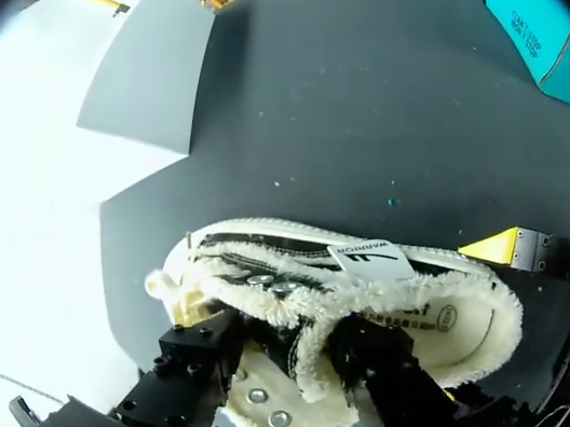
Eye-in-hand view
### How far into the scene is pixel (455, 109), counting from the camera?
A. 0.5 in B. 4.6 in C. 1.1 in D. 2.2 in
B. 4.6 in

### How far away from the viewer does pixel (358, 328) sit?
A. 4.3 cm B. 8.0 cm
B. 8.0 cm

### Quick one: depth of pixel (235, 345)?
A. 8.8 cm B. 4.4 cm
A. 8.8 cm

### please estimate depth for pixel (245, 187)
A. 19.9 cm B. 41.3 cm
A. 19.9 cm

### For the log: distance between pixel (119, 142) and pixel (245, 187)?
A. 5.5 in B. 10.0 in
A. 5.5 in

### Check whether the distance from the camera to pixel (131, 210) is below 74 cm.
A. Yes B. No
A. Yes

